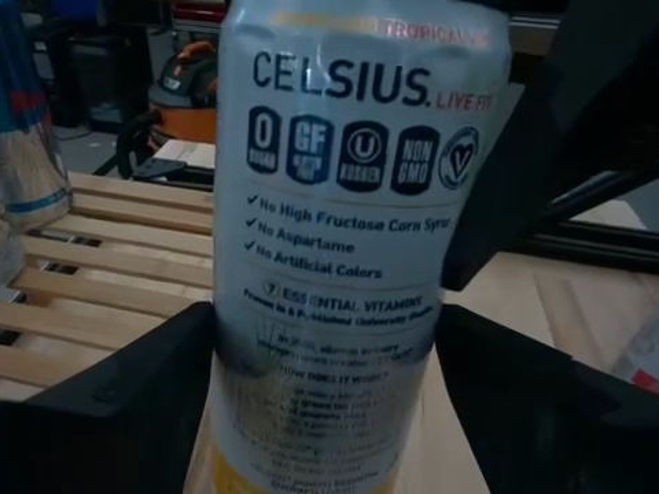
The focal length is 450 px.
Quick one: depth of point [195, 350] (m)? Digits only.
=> 0.08
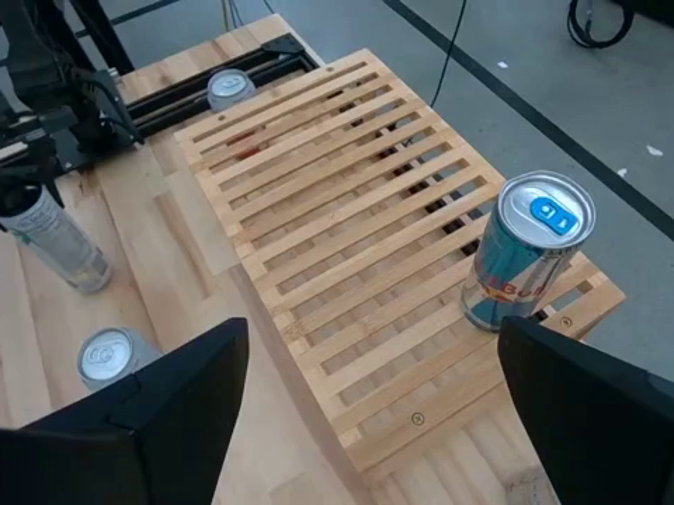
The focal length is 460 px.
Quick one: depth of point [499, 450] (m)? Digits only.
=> 0.47
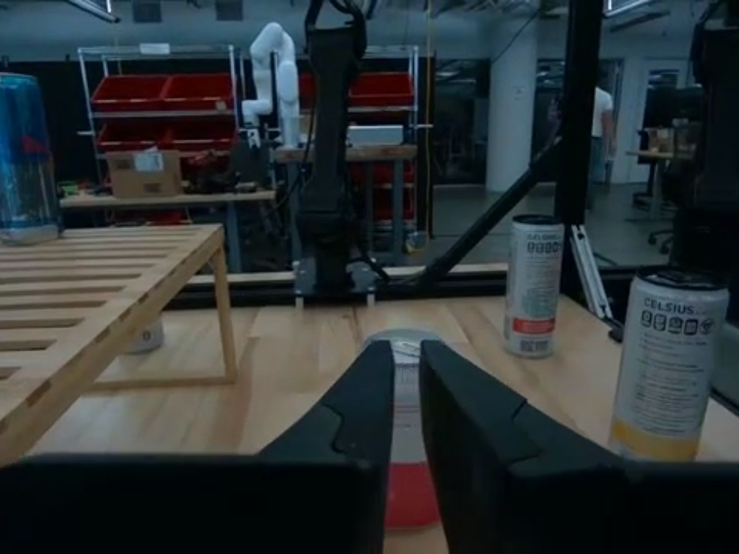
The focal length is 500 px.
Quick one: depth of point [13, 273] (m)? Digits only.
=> 0.33
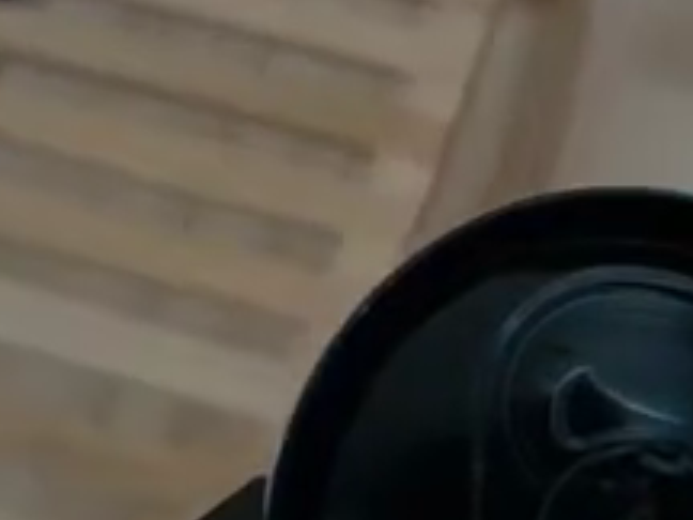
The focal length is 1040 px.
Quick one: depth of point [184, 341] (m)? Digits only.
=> 0.26
